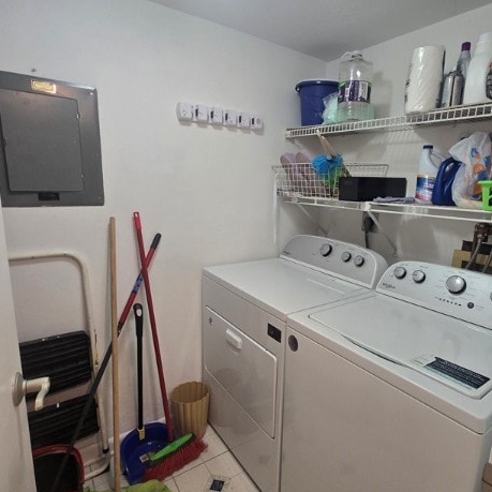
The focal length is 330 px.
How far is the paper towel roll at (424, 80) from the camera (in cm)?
134.9
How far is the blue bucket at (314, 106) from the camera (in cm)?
197.9
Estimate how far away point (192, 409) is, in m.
1.950
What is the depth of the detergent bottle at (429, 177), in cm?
146.5
